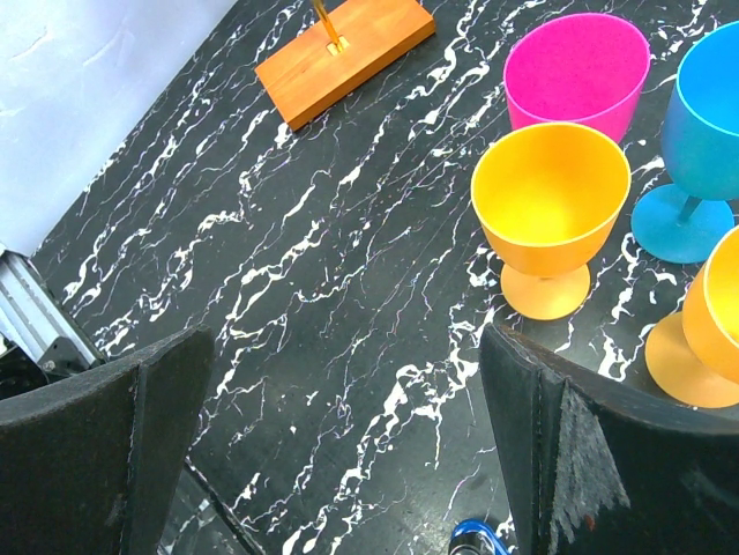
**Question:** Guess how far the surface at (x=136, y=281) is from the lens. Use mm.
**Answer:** 573 millimetres.

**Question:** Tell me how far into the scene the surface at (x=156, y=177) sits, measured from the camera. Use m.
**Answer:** 0.627 metres.

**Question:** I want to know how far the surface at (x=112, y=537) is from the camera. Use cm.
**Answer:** 8.8 centimetres.

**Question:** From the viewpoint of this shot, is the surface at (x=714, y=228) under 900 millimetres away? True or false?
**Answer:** True.

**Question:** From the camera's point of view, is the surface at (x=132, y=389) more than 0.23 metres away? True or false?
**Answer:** False.

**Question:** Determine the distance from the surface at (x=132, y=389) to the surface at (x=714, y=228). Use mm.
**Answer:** 433 millimetres.

